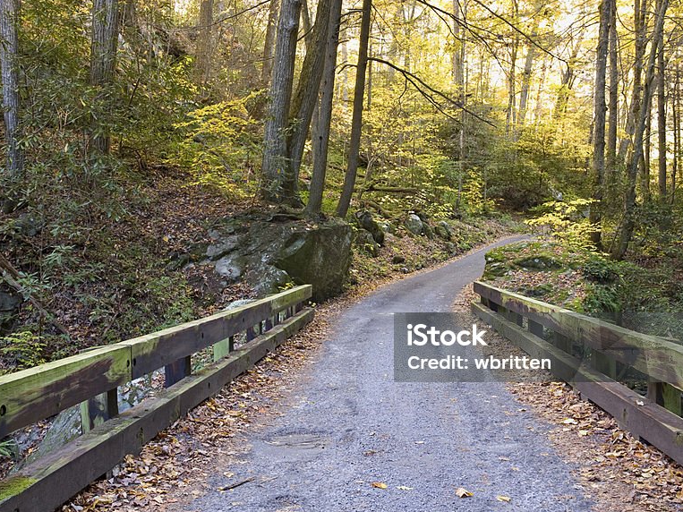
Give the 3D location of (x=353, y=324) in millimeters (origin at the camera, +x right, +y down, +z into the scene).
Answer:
(205, 1267, 10888)

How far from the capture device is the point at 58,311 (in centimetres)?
952

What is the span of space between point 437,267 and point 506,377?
1449 cm

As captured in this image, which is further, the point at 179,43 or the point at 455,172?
the point at 455,172

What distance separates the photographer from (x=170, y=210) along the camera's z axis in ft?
43.4

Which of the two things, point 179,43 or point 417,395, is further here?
point 179,43

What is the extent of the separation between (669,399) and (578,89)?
38.6m

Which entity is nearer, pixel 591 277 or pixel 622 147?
pixel 591 277

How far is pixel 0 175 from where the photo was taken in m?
10.6

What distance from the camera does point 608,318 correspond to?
10399 millimetres

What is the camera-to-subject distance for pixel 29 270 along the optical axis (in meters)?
10.2

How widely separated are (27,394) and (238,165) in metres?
11.3

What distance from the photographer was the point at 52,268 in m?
10.0

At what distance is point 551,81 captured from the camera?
44180 mm

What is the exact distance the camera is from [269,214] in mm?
13297

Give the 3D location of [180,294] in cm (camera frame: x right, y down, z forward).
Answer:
(-308, 73, 1099)

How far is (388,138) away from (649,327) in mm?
13949

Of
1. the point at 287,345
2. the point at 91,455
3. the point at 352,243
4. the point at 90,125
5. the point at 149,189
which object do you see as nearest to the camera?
the point at 91,455

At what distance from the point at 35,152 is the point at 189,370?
7560 millimetres

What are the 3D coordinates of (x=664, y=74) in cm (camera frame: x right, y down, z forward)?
(1214, -685, 2274)

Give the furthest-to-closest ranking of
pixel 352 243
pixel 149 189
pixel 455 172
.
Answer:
1. pixel 455 172
2. pixel 352 243
3. pixel 149 189

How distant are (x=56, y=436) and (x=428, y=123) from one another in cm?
2156

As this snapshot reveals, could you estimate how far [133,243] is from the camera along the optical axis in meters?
11.7
